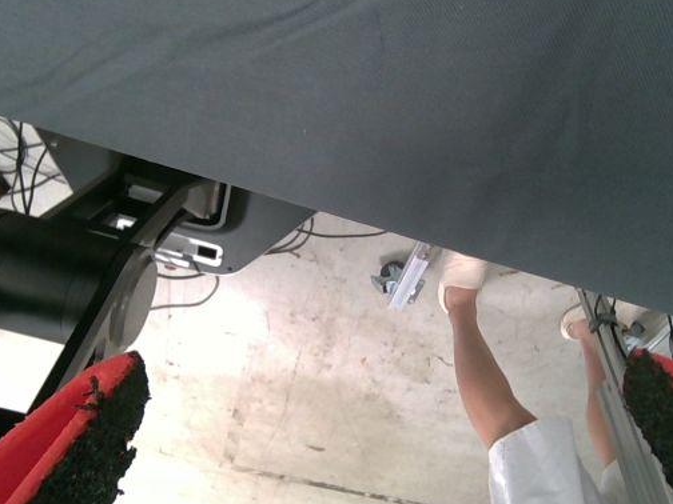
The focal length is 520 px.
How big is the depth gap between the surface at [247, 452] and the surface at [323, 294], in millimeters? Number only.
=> 626
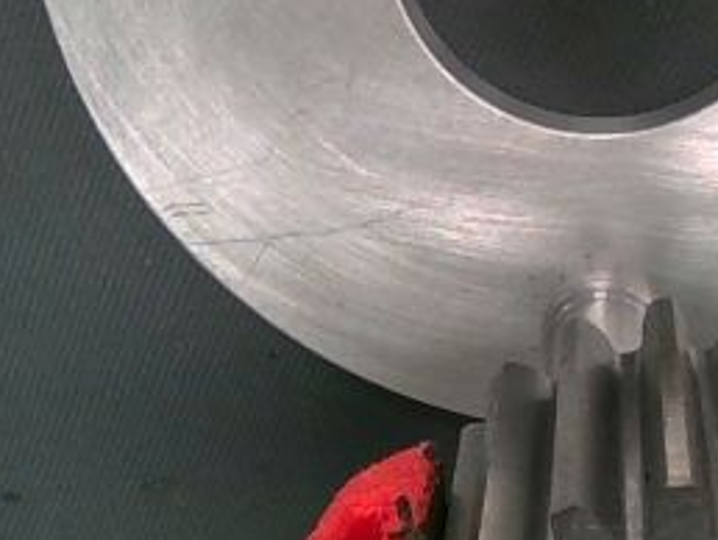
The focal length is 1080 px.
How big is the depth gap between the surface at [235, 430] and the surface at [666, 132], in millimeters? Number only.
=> 36
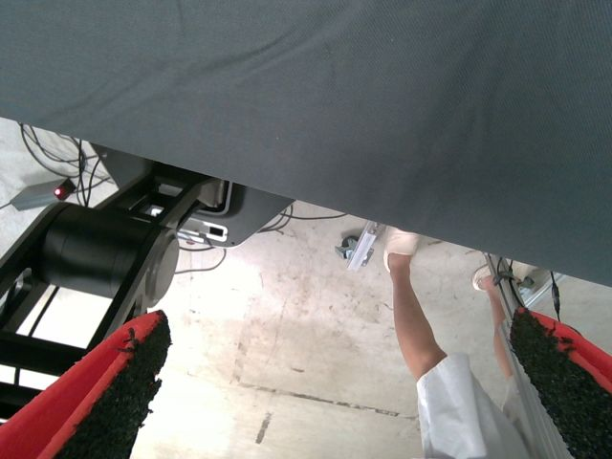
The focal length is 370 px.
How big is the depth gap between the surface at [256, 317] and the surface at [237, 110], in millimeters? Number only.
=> 1542
